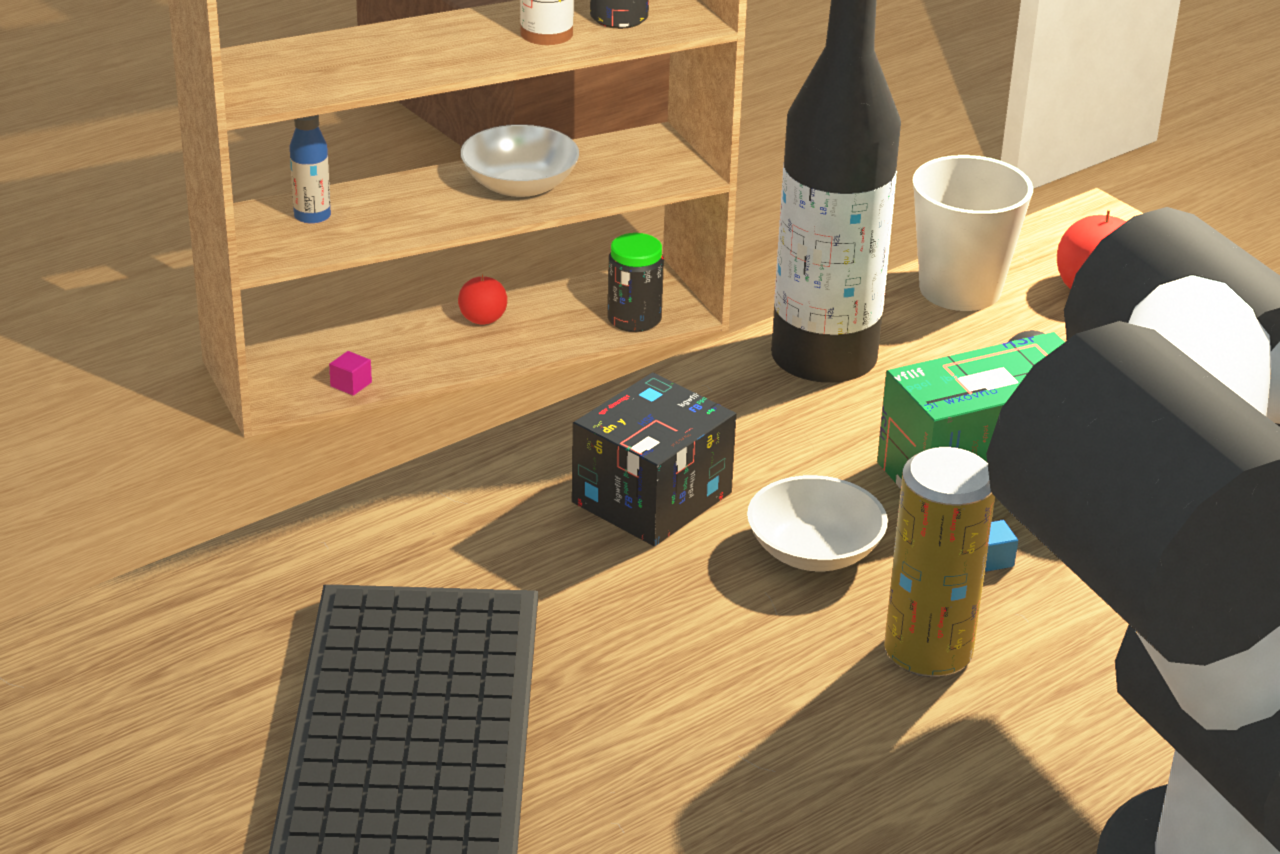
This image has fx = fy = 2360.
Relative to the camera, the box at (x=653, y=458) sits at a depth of 1.45 m.
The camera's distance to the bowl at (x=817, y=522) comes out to 1.50 m.
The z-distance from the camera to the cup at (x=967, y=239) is 1.68 m.
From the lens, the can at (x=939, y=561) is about 1.34 m away.
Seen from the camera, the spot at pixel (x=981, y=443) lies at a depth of 1.51 m.
